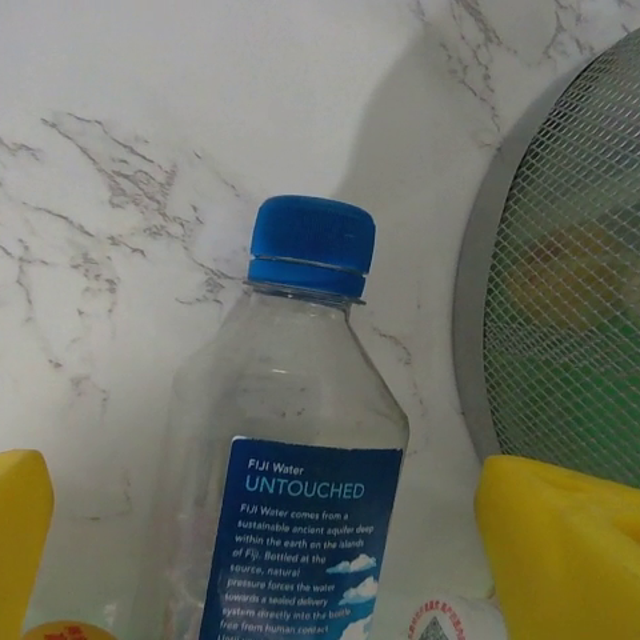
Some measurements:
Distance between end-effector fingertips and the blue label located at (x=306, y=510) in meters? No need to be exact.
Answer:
Around 0.02 meters
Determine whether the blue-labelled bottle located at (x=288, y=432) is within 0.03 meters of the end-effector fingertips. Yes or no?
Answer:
Yes
